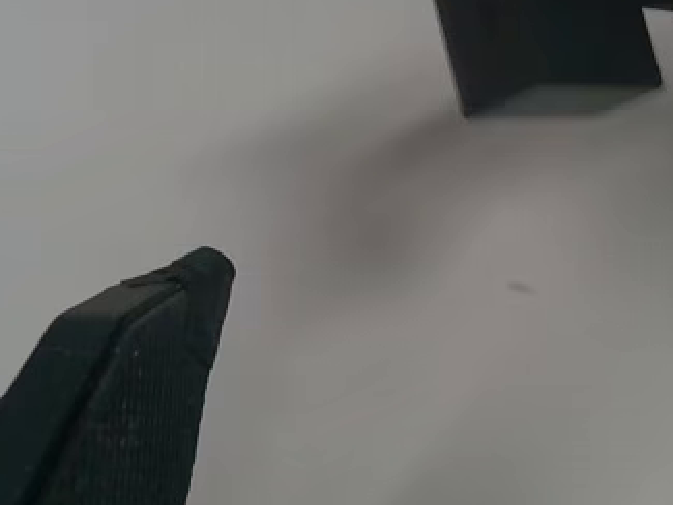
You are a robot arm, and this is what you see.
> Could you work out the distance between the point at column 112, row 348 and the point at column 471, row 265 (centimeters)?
16.0 cm
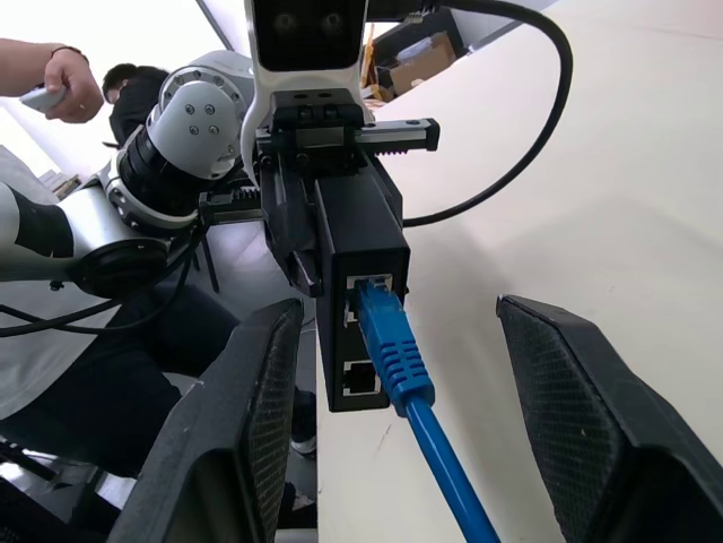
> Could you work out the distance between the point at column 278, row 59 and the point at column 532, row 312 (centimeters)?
13.3 cm
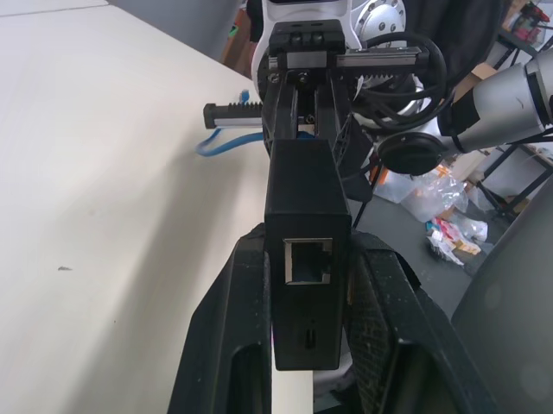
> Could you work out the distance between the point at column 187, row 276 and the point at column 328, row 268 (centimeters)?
16.1 cm
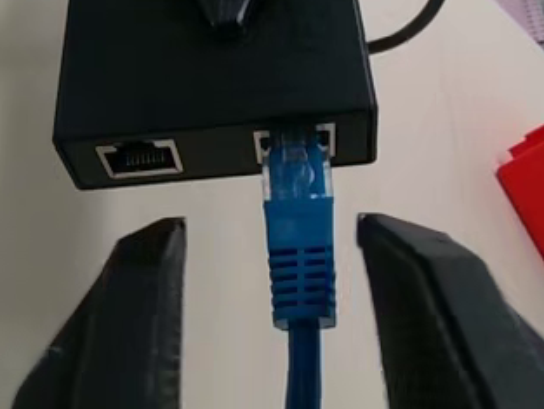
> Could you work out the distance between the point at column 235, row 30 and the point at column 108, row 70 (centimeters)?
2.4 cm
